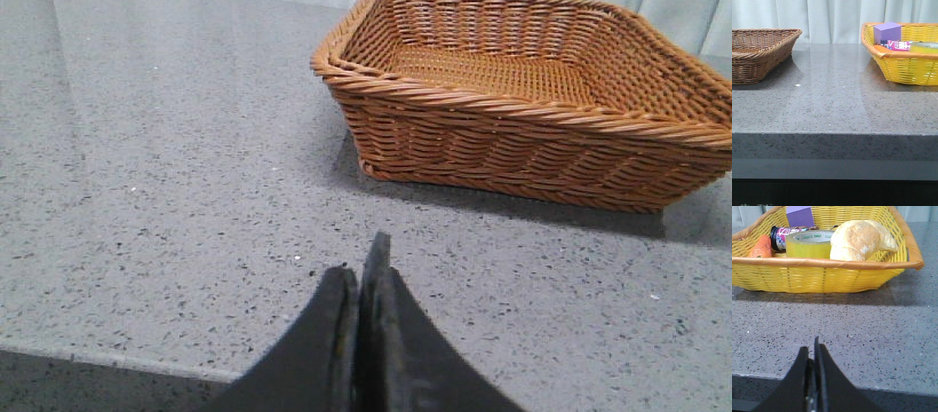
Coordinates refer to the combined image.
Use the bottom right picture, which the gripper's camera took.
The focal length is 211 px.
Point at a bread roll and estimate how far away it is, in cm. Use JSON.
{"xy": [862, 240], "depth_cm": 27.9}
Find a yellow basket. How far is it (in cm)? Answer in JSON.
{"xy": [802, 277], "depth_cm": 27.9}
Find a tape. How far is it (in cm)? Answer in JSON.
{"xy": [808, 244], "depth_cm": 32.2}
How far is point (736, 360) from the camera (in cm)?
20.5
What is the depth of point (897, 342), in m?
0.212
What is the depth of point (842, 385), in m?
0.075
